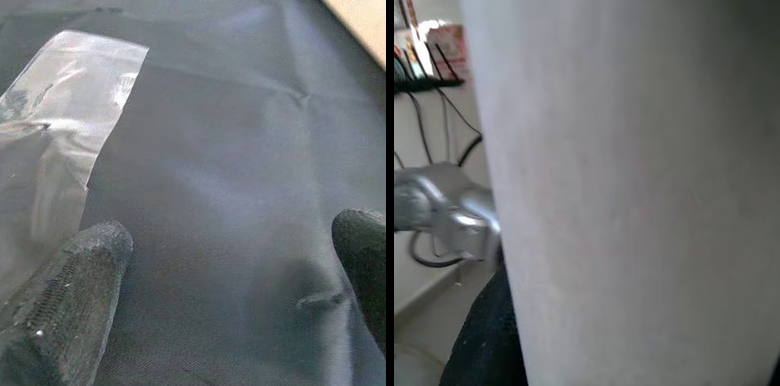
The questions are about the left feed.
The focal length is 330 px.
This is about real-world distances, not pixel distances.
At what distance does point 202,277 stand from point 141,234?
2.6 centimetres

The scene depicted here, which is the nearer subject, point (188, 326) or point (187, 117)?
point (188, 326)

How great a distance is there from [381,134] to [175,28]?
12.5 cm

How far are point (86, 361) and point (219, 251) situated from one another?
52 mm

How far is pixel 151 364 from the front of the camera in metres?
0.089

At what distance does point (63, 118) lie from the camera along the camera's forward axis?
0.136m

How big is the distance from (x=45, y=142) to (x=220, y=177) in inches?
2.69

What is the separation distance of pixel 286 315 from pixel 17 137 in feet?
0.379

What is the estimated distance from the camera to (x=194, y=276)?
4.08 inches

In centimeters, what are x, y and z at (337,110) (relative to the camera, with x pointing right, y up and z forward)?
(7.1, 4.0, 15.4)

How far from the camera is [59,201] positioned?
0.376ft

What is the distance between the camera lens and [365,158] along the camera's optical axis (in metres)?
0.139

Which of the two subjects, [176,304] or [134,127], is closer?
[176,304]

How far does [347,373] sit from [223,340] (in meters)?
0.035

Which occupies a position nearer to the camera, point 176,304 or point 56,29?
point 176,304

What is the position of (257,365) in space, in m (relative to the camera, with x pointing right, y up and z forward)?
(0.018, -0.049, 0.090)

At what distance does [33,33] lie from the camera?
17.1 cm

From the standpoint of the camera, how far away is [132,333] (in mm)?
93

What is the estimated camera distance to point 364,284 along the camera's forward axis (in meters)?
0.080

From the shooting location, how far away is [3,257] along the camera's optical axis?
0.321 ft

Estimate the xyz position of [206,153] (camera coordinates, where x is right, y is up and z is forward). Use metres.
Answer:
(0.006, 0.016, 0.135)
